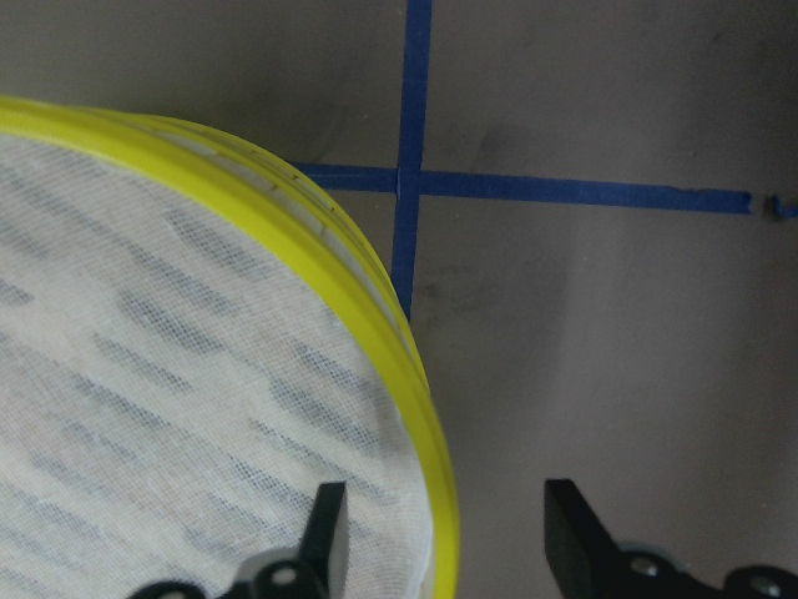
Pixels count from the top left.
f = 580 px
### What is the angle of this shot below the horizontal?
Approx. 74 degrees

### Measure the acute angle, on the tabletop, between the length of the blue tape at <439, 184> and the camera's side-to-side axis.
Approx. 4 degrees

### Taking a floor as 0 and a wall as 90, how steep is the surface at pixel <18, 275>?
Approx. 2 degrees

